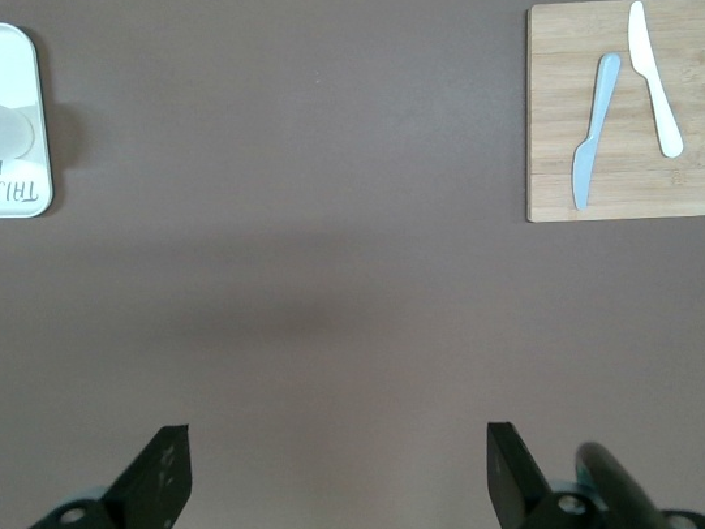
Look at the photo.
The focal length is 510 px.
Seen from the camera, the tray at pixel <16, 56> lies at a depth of 0.584 m.
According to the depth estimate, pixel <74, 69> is 0.588 m from the camera.
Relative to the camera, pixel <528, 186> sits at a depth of 0.578 m.
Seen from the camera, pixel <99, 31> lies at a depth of 0.578 m.
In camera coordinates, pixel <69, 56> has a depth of 0.585 m.
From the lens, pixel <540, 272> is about 0.602 m away.
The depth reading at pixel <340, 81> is 0.573 m.
